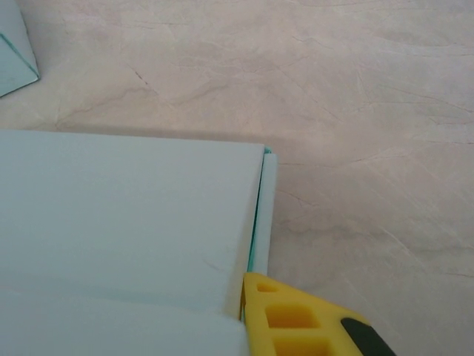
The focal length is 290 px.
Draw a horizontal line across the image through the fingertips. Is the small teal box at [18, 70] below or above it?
The small teal box at [18, 70] appears above the fingertips in the image.
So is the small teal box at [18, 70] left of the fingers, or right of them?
Should be left.
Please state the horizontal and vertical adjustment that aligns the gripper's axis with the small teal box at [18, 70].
It's 0.160 metres left and 0.051 metres up.
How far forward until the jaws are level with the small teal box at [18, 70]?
Around 0.157 metres forward.
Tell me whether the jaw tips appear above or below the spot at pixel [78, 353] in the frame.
In the frame, the jaw tips are above the spot at pixel [78, 353].
